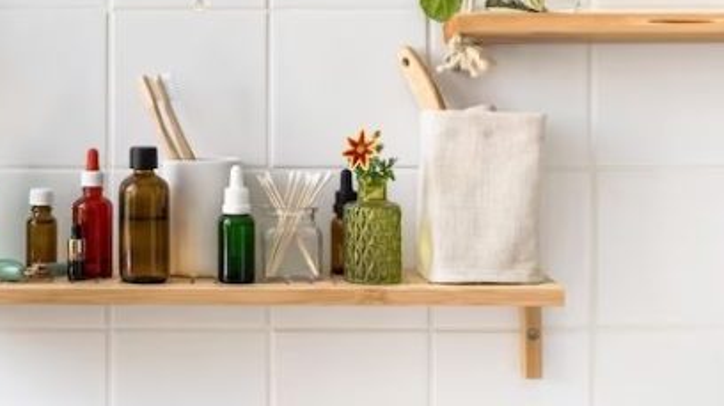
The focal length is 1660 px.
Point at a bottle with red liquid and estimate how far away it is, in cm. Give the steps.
Position in the image: (94, 220)
Edges: (91, 148), (98, 277)
Size in the image = sqrt((98 - 91)^2 + (277 - 148)^2) = 129 px
Real size: about 12.3 cm
Distance from the camera = focal length * real size / size in the image = 1660 * 12.3 / 129 = 158.3 cm
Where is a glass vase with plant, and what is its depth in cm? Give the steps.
Position in the image: (371, 215)
Edges: (362, 130), (377, 282)
Size in the image = sqrt((377 - 362)^2 + (282 - 130)^2) = 153 px
Real size: about 14.3 cm
Distance from the camera = focal length * real size / size in the image = 1660 * 14.3 / 153 = 155.2 cm
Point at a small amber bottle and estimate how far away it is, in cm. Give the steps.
Position in the image: (144, 222)
Edges: (142, 148), (144, 282)
Size in the image = sqrt((144 - 142)^2 + (282 - 148)^2) = 134 px
Real size: about 12.7 cm
Distance from the camera = focal length * real size / size in the image = 1660 * 12.7 / 134 = 157.3 cm
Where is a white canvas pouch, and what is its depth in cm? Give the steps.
Position in the image: (480, 195)
Edges: (476, 281), (481, 109)
Size in the image = sqrt((481 - 476)^2 + (281 - 109)^2) = 172 px
Real size: about 16.0 cm
Distance from the camera = focal length * real size / size in the image = 1660 * 16.0 / 172 = 154.4 cm
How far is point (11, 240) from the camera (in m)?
1.647
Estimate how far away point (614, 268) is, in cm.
164.3
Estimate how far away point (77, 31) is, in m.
1.653
